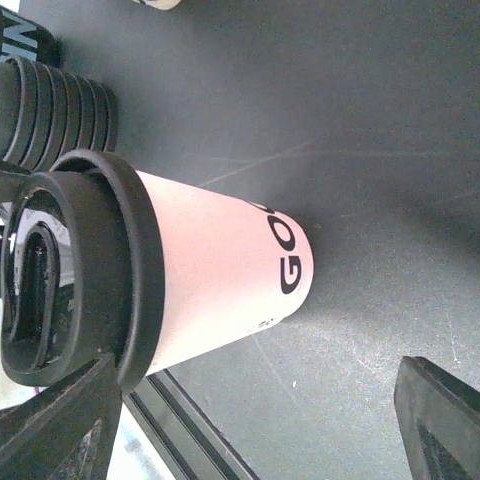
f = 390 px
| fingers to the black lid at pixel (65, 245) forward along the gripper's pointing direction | 3 centimeters. |
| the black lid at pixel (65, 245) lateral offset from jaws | 6 centimeters left. |
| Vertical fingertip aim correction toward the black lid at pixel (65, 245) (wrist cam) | Up. |
